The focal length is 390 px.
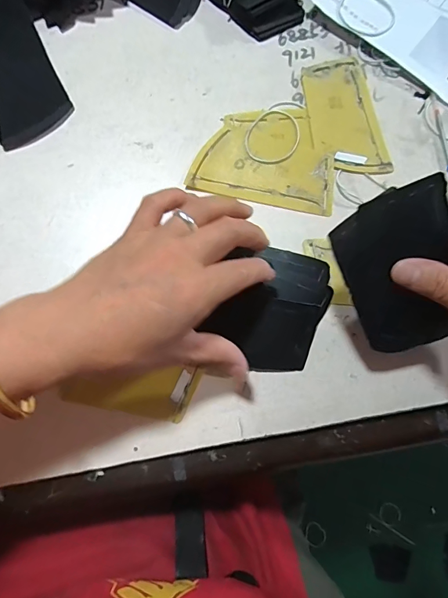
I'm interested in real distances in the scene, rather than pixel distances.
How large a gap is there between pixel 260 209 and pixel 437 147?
0.169 meters

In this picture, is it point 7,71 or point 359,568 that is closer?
point 7,71

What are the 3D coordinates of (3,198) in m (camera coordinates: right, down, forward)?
(-0.186, -0.085, 0.332)

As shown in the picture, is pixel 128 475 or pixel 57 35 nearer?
pixel 128 475

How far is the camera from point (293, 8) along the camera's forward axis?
1.214 feet

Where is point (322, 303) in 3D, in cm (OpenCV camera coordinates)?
(7.8, 0.4, 31.0)

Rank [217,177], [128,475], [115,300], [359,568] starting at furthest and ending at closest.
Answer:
[359,568]
[217,177]
[128,475]
[115,300]

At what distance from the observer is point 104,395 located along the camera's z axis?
298mm

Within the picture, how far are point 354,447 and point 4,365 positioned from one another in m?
0.248

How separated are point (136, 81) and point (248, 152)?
125mm

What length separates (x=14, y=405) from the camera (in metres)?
0.208

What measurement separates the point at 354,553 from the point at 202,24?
3.693 ft

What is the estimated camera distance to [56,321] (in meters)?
0.211

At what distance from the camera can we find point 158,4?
1.214ft

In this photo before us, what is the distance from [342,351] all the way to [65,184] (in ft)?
0.885

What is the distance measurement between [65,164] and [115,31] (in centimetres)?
14.4

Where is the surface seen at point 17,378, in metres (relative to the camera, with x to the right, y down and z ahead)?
(-0.105, 0.041, 0.200)

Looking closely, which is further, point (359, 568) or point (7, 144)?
point (359, 568)

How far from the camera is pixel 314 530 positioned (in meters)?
0.962

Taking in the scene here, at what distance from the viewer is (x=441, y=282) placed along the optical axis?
0.773ft

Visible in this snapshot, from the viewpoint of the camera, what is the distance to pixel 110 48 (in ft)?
1.209

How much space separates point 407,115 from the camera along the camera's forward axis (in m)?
0.355

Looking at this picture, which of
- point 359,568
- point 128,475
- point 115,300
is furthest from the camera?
point 359,568
